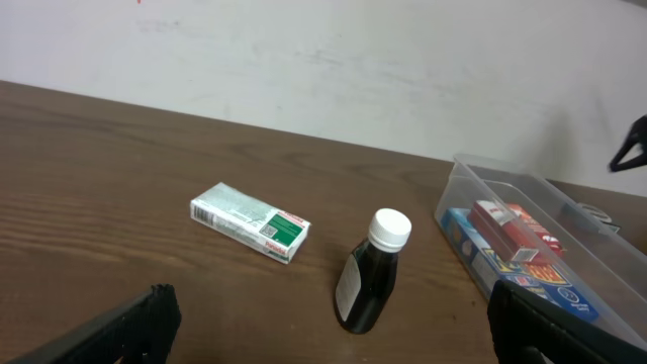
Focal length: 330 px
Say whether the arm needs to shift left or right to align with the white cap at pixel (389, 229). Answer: right
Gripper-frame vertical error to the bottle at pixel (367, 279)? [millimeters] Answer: 112 millimeters down
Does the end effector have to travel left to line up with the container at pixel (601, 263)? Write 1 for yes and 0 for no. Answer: 0
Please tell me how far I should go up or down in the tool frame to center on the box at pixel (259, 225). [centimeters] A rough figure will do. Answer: 11 centimeters down
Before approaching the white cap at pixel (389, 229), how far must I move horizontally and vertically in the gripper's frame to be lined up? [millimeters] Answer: 48 millimeters to the right / 66 millimeters down
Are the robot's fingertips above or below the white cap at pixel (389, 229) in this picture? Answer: below
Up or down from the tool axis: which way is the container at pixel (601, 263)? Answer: down
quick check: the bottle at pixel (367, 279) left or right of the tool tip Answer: right
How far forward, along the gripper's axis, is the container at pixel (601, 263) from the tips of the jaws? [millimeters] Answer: 209 millimeters
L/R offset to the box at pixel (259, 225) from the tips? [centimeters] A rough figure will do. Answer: 7 centimeters to the left
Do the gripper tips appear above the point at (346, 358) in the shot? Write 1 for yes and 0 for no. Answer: 1
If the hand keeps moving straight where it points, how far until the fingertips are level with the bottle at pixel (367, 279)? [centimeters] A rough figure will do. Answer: 13 centimeters
